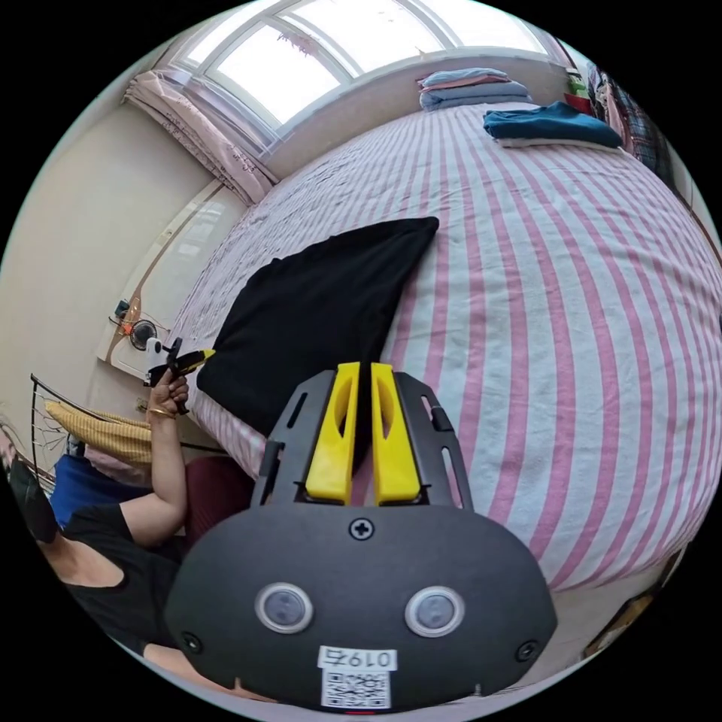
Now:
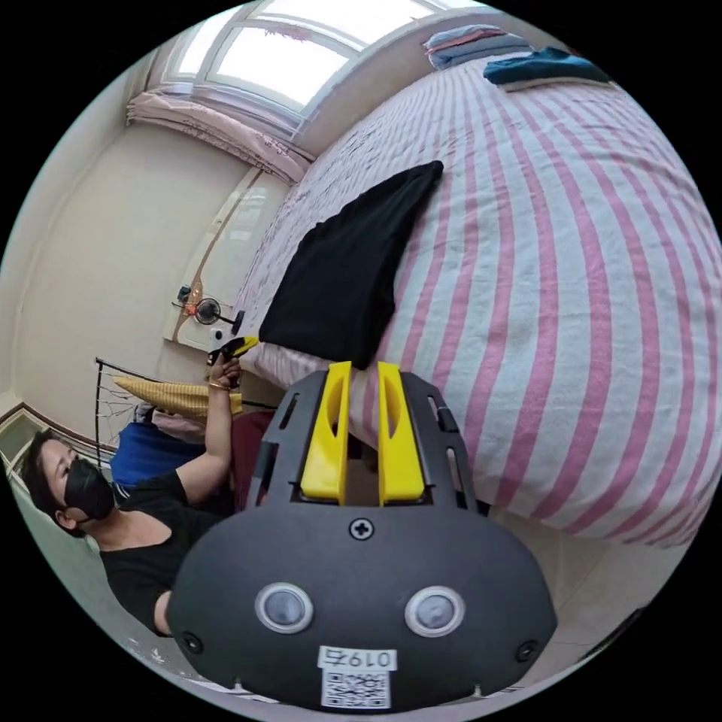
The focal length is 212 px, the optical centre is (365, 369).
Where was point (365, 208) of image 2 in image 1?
[336, 255]
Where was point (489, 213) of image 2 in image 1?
[498, 304]
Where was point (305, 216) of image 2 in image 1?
[259, 244]
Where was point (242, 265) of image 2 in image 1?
[185, 285]
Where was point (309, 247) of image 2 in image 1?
[262, 284]
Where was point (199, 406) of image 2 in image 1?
[132, 450]
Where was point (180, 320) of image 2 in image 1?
[115, 340]
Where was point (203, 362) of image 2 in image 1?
[137, 390]
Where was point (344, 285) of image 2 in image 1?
[310, 355]
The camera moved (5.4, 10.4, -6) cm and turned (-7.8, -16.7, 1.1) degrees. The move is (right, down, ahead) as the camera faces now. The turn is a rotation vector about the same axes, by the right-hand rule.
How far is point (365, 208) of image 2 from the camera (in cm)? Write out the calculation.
In image 1: (336, 255)
Lens distortion: too large to triangulate
Estimated depth ≈ 47.6 cm
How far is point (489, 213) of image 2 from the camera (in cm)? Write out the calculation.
In image 1: (498, 304)
Lens distortion: too large to triangulate
Estimated depth ≈ 22.2 cm
